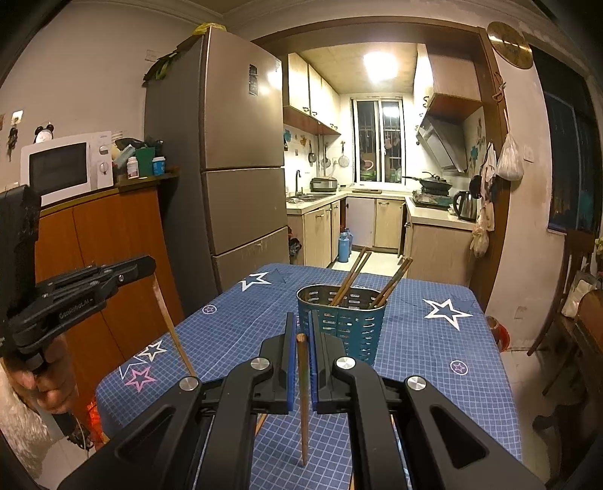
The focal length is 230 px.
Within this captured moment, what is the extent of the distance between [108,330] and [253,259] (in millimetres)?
768

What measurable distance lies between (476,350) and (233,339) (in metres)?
0.56

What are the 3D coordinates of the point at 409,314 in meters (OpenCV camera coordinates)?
(0.281, 0.149, 0.542)

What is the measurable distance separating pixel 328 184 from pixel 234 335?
2.85 meters

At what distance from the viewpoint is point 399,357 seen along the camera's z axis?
40.6 cm

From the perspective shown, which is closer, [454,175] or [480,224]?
[480,224]

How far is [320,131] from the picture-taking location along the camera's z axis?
2.81 metres

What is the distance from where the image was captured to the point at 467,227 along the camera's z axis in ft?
4.09

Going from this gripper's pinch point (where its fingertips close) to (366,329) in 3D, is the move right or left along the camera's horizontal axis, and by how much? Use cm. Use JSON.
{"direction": "right", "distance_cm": 10.6}

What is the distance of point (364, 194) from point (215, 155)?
241.6 centimetres

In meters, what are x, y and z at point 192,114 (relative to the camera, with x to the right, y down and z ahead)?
(-0.445, -0.591, 0.751)

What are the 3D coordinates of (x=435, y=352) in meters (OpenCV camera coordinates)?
(0.286, 0.201, 0.400)

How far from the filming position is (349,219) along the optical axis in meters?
3.03

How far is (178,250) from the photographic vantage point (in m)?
1.05

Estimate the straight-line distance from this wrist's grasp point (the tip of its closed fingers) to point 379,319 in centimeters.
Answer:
27.1

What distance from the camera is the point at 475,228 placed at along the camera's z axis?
43.50 inches

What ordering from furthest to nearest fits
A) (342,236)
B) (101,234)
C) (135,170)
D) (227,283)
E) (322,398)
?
(342,236)
(227,283)
(135,170)
(101,234)
(322,398)

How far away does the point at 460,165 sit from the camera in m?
1.58

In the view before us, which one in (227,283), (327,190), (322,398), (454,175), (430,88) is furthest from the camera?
(327,190)

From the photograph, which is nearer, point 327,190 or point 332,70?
point 332,70

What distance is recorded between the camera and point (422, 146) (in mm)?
2692

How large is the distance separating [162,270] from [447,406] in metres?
1.11

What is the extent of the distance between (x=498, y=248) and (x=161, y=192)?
1.88 meters

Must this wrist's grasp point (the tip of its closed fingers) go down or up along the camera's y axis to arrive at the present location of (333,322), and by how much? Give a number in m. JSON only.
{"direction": "down", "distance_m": 0.071}

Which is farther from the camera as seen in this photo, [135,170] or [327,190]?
[327,190]

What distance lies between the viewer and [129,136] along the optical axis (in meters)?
0.90

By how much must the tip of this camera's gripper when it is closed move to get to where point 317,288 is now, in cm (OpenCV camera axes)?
(3.0, 2.2, 30.1)
